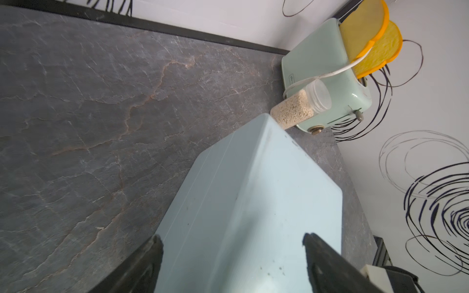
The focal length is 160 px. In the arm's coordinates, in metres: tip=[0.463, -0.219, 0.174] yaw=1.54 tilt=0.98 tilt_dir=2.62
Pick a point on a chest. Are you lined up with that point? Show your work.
Chest: pixel (254, 203)
Going straight down, the gripper lands at: (232, 240)
Error right in the image ≈ 0.017 m
Error up in the image ≈ 0.020 m
Image right, in the arm's axes = (cos(yaw), sin(yaw)) = (cos(1.54), sin(1.54)) = (0.031, 1.000)
Image up, in the arm's axes = (-sin(yaw), cos(yaw)) = (-1.000, 0.031)
Move = error right × image right + error up × image up = 0.017 × (0.031, 1.000) + 0.020 × (-1.000, 0.031) = (-0.019, 0.018) m
New position = tip + move = (0.463, -0.219) + (-0.019, 0.018) = (0.444, -0.201) m
Length of the move = √((-0.019)² + 0.018²) = 0.026 m
Lined up (within 0.02 m)? 0.026 ≥ 0.02, so no
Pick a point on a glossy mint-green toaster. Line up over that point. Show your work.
Glossy mint-green toaster: pixel (322, 63)
Going straight down, the gripper lands at: (232, 240)
Error right in the image ≈ 0.277 m
Error up in the image ≈ 0.317 m
Image right, in the arm's axes = (cos(yaw), sin(yaw)) = (cos(1.54), sin(1.54)) = (0.031, 1.000)
Image up, in the arm's axes = (-sin(yaw), cos(yaw)) = (-1.000, 0.031)
Move = error right × image right + error up × image up = 0.277 × (0.031, 1.000) + 0.317 × (-1.000, 0.031) = (-0.308, 0.287) m
New position = tip + move = (0.463, -0.219) + (-0.308, 0.287) = (0.155, 0.068) m
Length of the move = √((-0.308)² + 0.287²) = 0.421 m
Already lined up (within 0.02 m)? 0.421 ≥ 0.02, so no
